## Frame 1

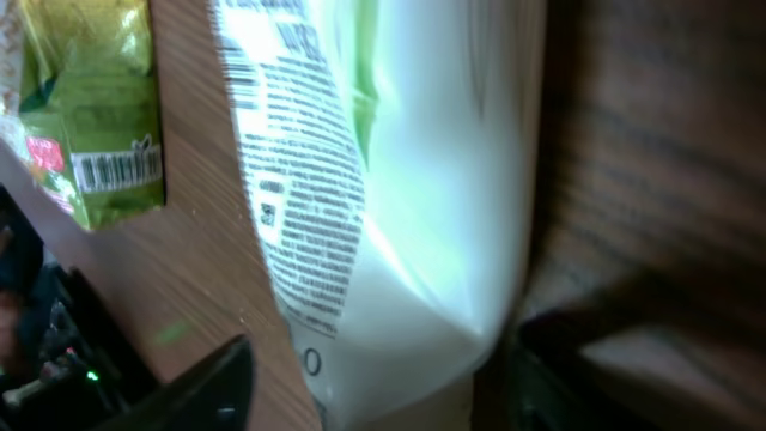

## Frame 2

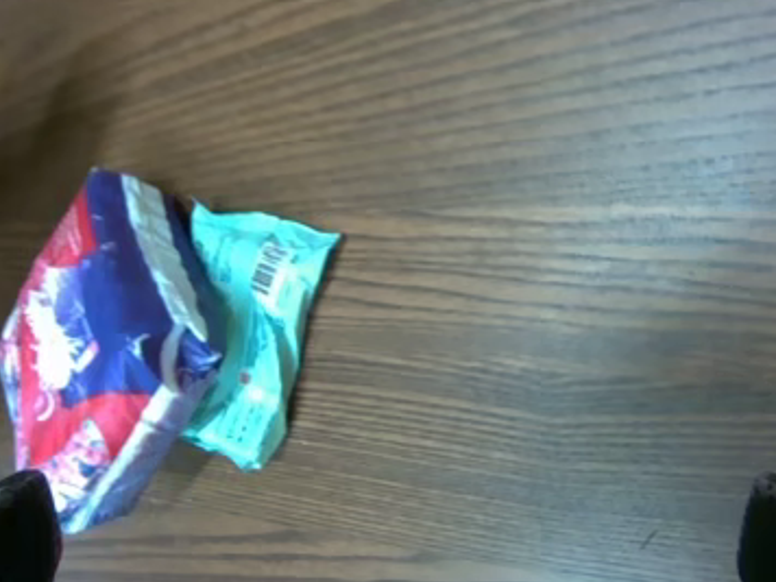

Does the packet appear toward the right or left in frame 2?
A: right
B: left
B
